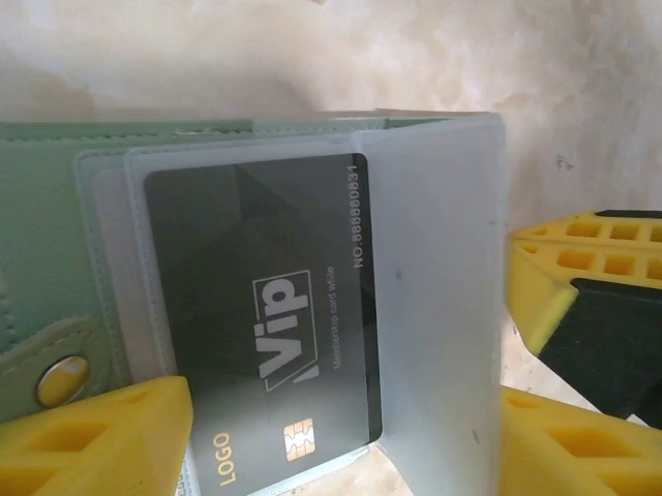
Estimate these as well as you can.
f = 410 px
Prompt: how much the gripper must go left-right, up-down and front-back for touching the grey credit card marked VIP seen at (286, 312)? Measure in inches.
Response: Left by 0.4 inches / up by 0.5 inches / forward by 0.7 inches

